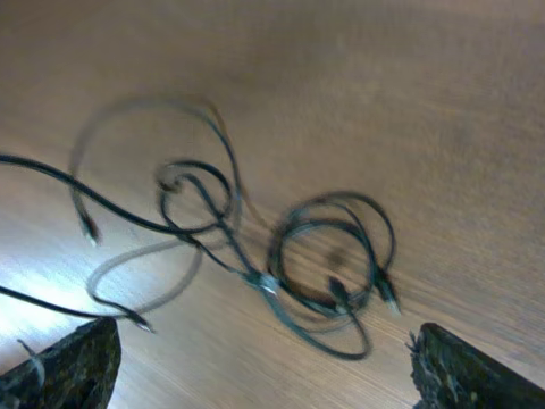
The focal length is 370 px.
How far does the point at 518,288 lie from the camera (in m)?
0.29

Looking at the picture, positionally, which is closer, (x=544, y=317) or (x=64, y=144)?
(x=544, y=317)

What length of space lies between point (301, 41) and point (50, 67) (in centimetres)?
37.4

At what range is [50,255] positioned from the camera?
1.548ft

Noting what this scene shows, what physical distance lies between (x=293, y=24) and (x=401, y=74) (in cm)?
13.1

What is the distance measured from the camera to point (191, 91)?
16.98 inches

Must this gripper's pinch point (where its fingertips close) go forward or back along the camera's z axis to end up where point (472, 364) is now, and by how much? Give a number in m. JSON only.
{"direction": "back", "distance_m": 0.025}

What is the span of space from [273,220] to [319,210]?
1.92 inches

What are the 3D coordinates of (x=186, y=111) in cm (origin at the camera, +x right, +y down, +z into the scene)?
(-10.0, -10.8, 42.9)

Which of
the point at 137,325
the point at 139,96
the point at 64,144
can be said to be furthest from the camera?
the point at 64,144

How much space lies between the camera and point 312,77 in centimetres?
38.1

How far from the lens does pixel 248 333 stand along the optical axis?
1.201ft

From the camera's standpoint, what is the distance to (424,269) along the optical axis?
31.9 centimetres

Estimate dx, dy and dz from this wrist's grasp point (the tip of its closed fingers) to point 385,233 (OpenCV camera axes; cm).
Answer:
(10.3, -0.8, 23.9)

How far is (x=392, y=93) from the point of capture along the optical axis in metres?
0.35

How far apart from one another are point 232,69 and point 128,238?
0.23 meters

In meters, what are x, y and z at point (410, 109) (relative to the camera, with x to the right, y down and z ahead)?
(0.128, -0.088, 0.342)

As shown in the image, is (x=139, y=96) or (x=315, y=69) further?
(x=139, y=96)

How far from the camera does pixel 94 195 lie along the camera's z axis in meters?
0.46

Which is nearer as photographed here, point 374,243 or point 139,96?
point 374,243

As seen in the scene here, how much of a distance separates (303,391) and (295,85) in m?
0.30

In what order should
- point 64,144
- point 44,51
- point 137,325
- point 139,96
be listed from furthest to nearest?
point 44,51
point 64,144
point 139,96
point 137,325

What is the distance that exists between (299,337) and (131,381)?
20.2cm

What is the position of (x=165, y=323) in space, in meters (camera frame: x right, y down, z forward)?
(-0.117, 0.129, 0.400)

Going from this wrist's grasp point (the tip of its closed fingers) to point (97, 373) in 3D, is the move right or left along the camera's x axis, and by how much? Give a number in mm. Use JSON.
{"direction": "left", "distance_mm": 39}

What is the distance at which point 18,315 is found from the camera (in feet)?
1.56

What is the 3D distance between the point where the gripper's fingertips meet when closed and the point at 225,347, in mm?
302
